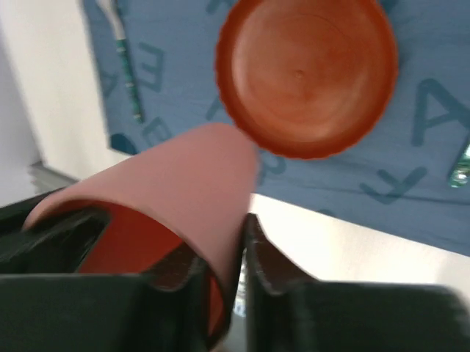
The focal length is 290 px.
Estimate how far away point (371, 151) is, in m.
0.288
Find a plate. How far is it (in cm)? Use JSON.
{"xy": [305, 73], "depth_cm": 28.4}
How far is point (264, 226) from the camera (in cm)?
40.9
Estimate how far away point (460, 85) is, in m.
0.231
